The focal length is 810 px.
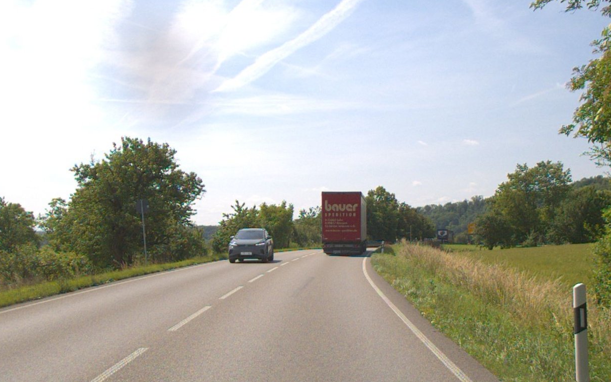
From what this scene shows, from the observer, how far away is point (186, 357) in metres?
9.55

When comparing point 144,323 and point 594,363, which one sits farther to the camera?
point 144,323

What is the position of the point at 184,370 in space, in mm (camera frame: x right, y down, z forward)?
(-1321, 1854, 8739)

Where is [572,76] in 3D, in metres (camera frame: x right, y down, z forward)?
(3.88, -1.58, 11.86)

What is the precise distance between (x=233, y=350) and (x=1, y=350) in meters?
2.94

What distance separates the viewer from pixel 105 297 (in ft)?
61.1

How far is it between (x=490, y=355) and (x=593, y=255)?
29.1 ft

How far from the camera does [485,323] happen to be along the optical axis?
39.0 feet

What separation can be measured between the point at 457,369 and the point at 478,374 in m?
0.27

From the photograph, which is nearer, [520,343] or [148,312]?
[520,343]

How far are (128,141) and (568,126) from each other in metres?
41.4

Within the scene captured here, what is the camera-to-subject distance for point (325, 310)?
15456 mm

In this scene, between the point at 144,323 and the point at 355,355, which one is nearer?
the point at 355,355

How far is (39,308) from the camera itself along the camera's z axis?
15.8 m

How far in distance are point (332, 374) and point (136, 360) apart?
2.36 metres

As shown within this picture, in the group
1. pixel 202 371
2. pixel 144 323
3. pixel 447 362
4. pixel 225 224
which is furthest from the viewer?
pixel 225 224

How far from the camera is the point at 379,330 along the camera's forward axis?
40.7 ft

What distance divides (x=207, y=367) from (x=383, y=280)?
16.4 m

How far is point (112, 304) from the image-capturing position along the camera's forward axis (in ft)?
54.7

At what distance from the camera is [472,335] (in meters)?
11.3

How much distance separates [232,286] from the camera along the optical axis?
857 inches

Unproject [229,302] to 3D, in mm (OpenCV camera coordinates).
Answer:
(-1585, 2219, 16805)

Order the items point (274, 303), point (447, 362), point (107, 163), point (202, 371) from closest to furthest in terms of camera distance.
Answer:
point (202, 371) < point (447, 362) < point (274, 303) < point (107, 163)
